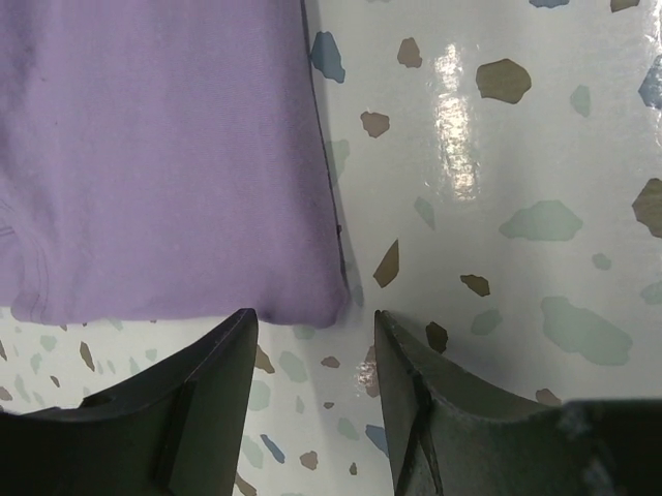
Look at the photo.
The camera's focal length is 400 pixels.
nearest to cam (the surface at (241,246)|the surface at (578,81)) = surface at (578,81)
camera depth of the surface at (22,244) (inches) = 9.8
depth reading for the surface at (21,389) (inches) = 11.5
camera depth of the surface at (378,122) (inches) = 5.5
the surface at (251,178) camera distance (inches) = 6.6
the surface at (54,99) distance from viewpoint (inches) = 8.3
